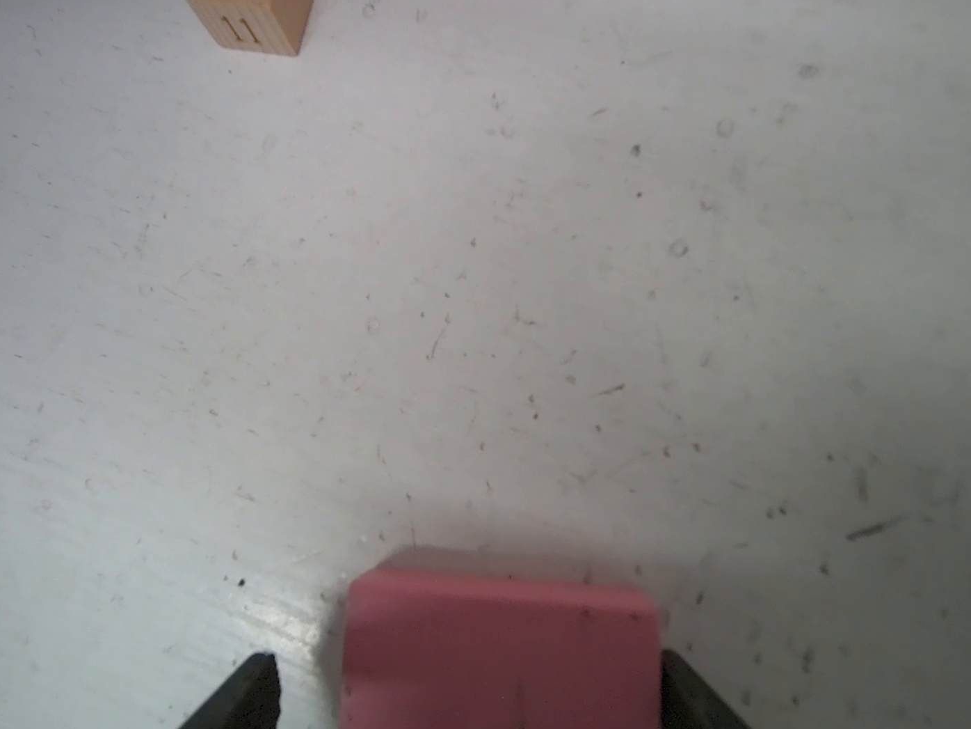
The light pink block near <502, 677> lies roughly 1.0cm from the fingertips.
